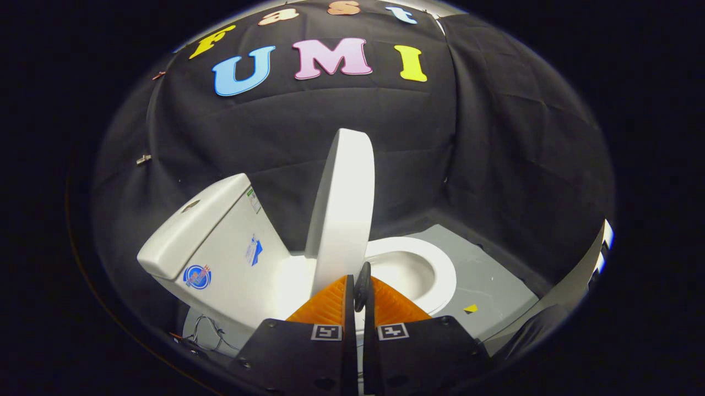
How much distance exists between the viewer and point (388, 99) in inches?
29.25

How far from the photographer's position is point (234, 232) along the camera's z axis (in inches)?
11.99

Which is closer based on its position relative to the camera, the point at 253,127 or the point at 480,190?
the point at 253,127

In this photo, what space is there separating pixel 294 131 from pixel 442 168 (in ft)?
2.998

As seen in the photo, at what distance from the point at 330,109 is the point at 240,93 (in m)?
0.474

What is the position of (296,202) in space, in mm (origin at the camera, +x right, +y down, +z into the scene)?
(-337, 8, 933)

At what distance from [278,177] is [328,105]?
18.86 inches

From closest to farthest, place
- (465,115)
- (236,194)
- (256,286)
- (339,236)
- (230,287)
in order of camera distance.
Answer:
(339,236), (230,287), (256,286), (236,194), (465,115)

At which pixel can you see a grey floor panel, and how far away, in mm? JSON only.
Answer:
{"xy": [489, 280], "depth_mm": 580}

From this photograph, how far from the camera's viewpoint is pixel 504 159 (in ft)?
2.188

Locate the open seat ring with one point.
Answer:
(427,269)

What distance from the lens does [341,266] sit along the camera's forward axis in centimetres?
13.4

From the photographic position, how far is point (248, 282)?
28.0 cm

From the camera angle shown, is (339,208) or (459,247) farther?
(459,247)

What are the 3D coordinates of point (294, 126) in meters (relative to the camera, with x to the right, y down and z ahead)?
(-0.291, -0.395, 0.720)

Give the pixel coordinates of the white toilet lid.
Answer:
(343,203)

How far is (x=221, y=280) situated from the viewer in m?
0.205

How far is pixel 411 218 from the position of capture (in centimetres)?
124.7

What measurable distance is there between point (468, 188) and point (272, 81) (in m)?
1.308

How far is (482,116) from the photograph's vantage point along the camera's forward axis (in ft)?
2.227

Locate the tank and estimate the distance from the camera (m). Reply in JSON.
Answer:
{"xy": [212, 242], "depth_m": 0.222}
